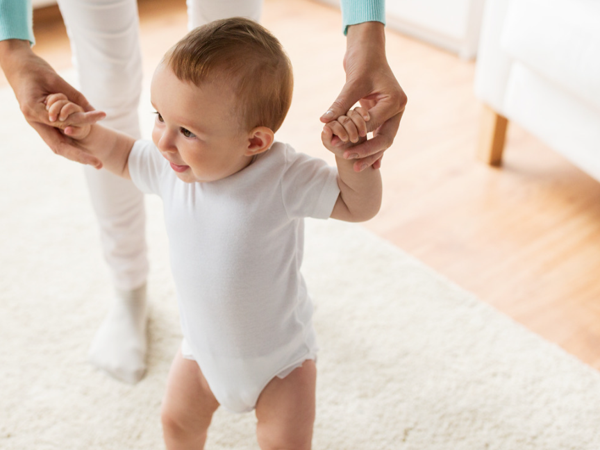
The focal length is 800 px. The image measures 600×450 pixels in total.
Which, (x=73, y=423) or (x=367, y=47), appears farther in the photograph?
(x=73, y=423)

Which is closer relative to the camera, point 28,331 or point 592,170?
point 28,331

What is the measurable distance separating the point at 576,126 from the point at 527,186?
244 millimetres

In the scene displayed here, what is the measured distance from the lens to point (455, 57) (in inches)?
99.2

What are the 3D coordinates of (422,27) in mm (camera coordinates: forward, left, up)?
(2580, -393, 636)

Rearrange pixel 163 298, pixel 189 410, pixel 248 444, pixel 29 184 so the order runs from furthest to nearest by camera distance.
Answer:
pixel 29 184
pixel 163 298
pixel 248 444
pixel 189 410

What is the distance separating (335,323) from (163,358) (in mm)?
308

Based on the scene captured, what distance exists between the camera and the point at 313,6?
2.86 meters

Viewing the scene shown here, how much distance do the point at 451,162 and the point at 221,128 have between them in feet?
4.02

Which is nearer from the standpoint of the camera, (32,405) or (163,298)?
(32,405)

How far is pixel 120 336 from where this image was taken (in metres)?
1.30

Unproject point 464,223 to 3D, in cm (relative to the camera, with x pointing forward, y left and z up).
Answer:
(171, -34, 0)

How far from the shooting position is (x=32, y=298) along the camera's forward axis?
1.44 meters

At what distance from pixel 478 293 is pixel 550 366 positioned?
0.21 m

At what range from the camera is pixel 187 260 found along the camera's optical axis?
0.90 meters

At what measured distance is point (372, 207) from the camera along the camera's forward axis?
82 cm

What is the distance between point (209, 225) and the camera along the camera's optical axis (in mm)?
868

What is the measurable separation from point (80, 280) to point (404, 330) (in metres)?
0.61

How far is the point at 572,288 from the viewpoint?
1.54 meters

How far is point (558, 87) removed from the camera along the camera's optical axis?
64.3 inches

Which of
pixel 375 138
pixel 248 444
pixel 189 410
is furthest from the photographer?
pixel 248 444

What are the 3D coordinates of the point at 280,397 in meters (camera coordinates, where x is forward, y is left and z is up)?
(0.95, 0.02, -0.20)
